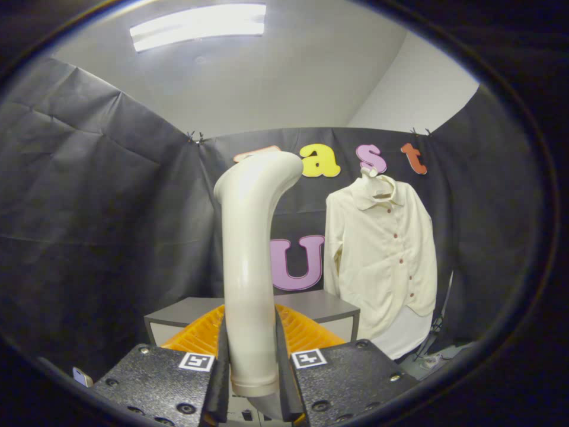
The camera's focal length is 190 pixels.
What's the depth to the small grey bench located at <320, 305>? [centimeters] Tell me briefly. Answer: Somewhere near 45.0 cm.
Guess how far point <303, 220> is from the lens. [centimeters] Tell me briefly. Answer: Roughly 94.3 cm.
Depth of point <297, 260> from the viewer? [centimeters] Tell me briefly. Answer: Around 89.8 cm.
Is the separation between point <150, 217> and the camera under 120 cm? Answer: yep
